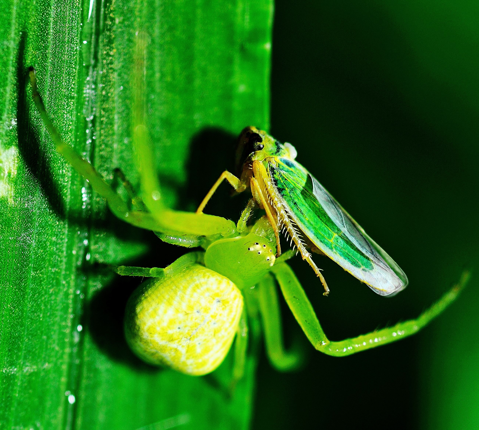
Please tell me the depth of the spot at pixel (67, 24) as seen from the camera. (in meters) 0.014 meters or so.
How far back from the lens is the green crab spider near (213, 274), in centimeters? Maybe 1.6 centimeters.
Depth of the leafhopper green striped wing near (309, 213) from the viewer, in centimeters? Roughly 1.6 centimeters.
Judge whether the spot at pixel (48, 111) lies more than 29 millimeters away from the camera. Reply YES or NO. NO
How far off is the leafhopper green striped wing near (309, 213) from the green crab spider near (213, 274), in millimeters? They're about 3 millimeters apart.
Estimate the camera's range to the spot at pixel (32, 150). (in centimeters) Roughly 1.4 centimeters from the viewpoint.
